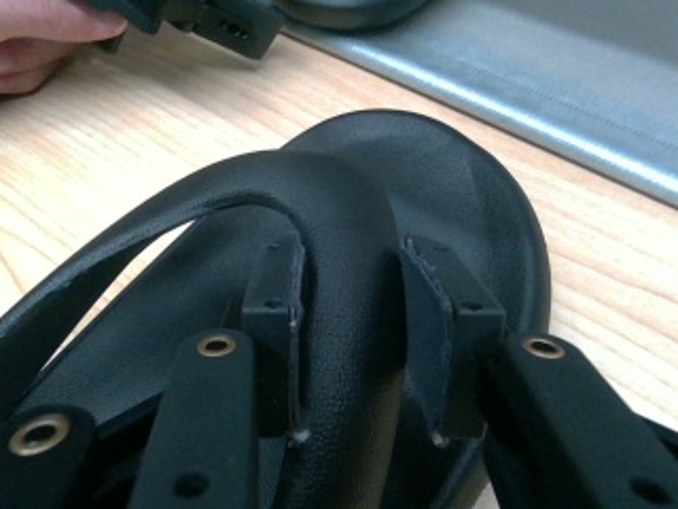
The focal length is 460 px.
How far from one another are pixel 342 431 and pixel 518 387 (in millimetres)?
33

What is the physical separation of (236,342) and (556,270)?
134 mm

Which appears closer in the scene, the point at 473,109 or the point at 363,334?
the point at 363,334

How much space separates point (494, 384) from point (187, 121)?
0.602 feet

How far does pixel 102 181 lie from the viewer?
0.616 feet

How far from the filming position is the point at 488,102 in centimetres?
20.2

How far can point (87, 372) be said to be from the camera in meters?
0.129

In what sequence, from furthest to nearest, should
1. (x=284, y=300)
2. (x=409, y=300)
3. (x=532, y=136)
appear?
(x=532, y=136) > (x=409, y=300) > (x=284, y=300)

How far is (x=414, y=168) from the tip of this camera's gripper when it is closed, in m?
0.079

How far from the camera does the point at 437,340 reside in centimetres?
8.0

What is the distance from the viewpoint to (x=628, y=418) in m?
0.057

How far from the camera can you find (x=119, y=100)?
0.703ft

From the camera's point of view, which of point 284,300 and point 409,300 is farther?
point 409,300

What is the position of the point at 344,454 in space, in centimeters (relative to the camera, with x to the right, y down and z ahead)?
(0.1, 3.5, 8.2)

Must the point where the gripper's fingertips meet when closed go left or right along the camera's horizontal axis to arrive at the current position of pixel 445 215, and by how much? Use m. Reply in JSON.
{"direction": "right", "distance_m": 0.037}

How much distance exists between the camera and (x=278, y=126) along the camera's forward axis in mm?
205

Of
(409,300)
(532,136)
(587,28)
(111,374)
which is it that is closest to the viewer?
(409,300)

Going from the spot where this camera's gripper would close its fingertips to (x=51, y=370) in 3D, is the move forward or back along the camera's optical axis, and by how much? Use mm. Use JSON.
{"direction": "forward", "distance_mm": 18}

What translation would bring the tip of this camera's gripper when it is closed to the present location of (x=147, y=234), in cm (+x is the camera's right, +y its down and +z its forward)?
(-5.5, -1.2, 1.4)

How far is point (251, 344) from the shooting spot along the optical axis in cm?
6.9

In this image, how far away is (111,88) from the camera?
21.9cm

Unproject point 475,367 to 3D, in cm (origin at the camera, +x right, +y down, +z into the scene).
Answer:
(2.2, 1.8, 7.6)

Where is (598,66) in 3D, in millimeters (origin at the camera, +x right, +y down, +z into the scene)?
(121, -88, 223)

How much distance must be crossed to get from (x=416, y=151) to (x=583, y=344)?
3.48 inches

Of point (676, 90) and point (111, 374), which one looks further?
point (676, 90)

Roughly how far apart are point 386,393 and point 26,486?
61mm
